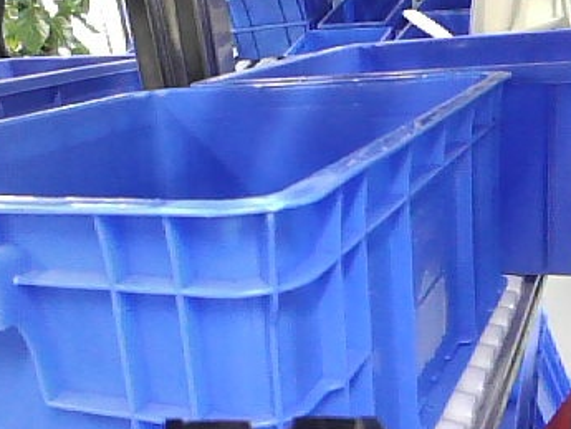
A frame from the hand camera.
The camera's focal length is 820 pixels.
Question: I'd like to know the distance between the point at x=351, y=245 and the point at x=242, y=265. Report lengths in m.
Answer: 0.060m

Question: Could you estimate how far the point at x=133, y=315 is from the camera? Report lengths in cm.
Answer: 27.5cm

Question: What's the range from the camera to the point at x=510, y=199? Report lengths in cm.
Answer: 65.0cm

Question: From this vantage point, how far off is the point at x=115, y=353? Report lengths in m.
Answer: 0.283m

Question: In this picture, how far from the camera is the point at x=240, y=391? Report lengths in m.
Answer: 0.272m

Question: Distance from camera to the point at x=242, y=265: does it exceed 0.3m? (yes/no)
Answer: No

